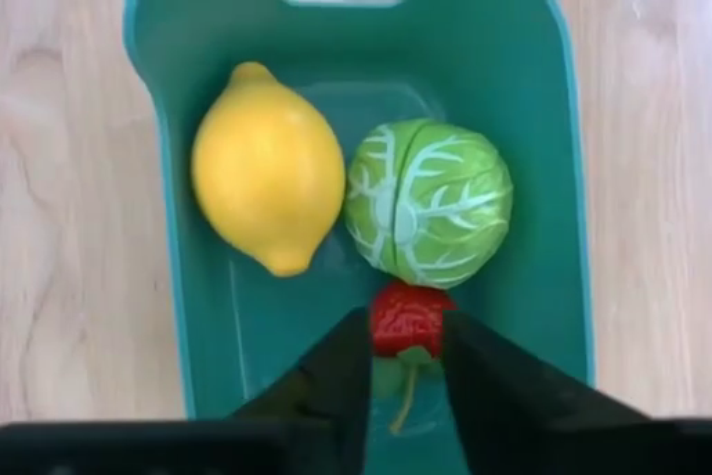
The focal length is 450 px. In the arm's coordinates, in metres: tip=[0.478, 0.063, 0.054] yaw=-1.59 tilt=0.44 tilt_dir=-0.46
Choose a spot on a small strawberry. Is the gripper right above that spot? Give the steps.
Small strawberry: pixel (408, 317)
Spot straight below the gripper: (388, 322)
Gap right in the image ≈ 0.006 m
Gap up in the image ≈ 0.001 m
Image right, in the arm's axes = (cos(yaw), sin(yaw)) = (cos(-1.59), sin(-1.59)) = (-0.019, -1.000)
Image up, in the arm's axes = (-sin(yaw), cos(yaw)) = (1.000, -0.019)
Move = gap right * image right + gap up * image up = 0.006 * (-0.019, -1.000) + 0.001 * (1.000, -0.019) = (0.001, -0.006) m
Goal = tip + move = (0.478, 0.063) + (0.001, -0.006) = (0.479, 0.057) m
Length of the move = sqrt(0.001^2 + (-0.006)^2) = 0.006 m
Lined up (within 0.02 m)? 0.006 < 0.02, so yes
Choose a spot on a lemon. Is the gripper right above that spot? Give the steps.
Lemon: pixel (268, 165)
Spot straight below the gripper: (388, 322)
Gap right in the image ≈ -0.034 m
Gap up in the image ≈ 0.040 m
Image right, in the arm's axes = (cos(yaw), sin(yaw)) = (cos(-1.59), sin(-1.59)) = (-0.019, -1.000)
Image up, in the arm's axes = (-sin(yaw), cos(yaw)) = (1.000, -0.019)
Move = gap right * image right + gap up * image up = -0.034 * (-0.019, -1.000) + 0.040 * (1.000, -0.019) = (0.041, 0.033) m
Goal = tip + move = (0.478, 0.063) + (0.041, 0.033) = (0.519, 0.096) m
Length of the move = sqrt(0.041^2 + 0.033^2) = 0.053 m
Lined up (within 0.02 m)? 0.053 >= 0.02, so no
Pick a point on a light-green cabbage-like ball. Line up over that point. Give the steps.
Light-green cabbage-like ball: pixel (427, 204)
Spot straight below the gripper: (388, 322)
Gap right in the image ≈ 0.006 m
Gap up in the image ≈ 0.032 m
Image right, in the arm's axes = (cos(yaw), sin(yaw)) = (cos(-1.59), sin(-1.59)) = (-0.019, -1.000)
Image up, in the arm's axes = (-sin(yaw), cos(yaw)) = (1.000, -0.019)
Move = gap right * image right + gap up * image up = 0.006 * (-0.019, -1.000) + 0.032 * (1.000, -0.019) = (0.032, -0.007) m
Goal = tip + move = (0.478, 0.063) + (0.032, -0.007) = (0.510, 0.056) m
Length of the move = sqrt(0.032^2 + (-0.007)^2) = 0.033 m
Lined up already (within 0.02 m)? 0.033 >= 0.02, so no
